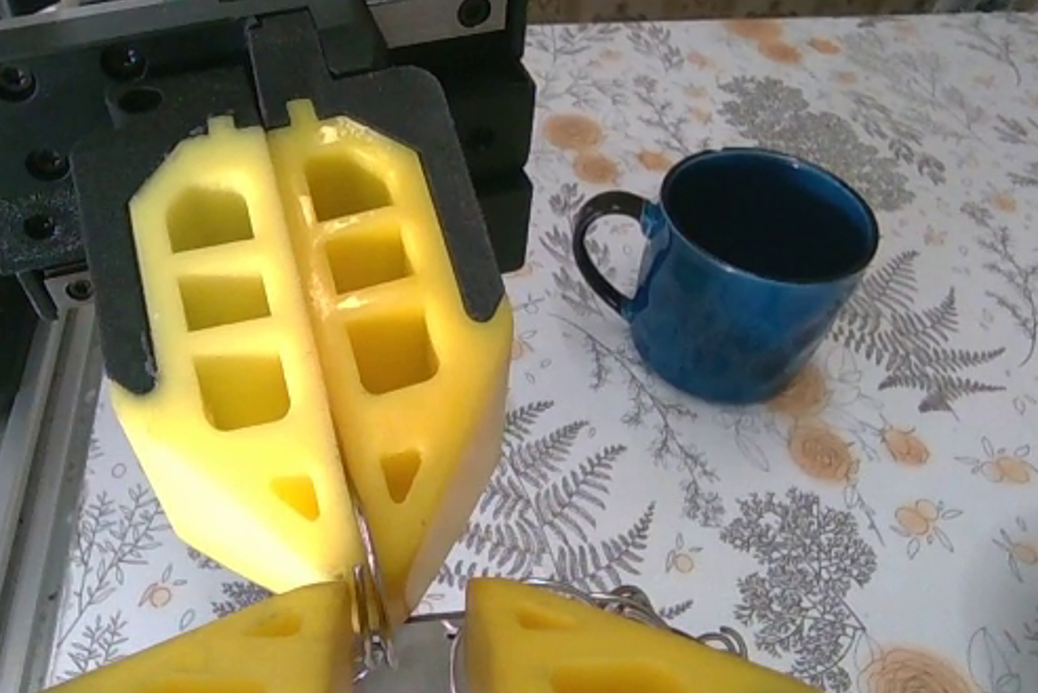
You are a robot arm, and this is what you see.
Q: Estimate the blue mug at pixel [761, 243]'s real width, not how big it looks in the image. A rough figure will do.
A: The estimated width of the blue mug at pixel [761, 243] is 10 cm.
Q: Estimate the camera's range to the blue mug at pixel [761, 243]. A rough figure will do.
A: The depth of the blue mug at pixel [761, 243] is 39 cm.
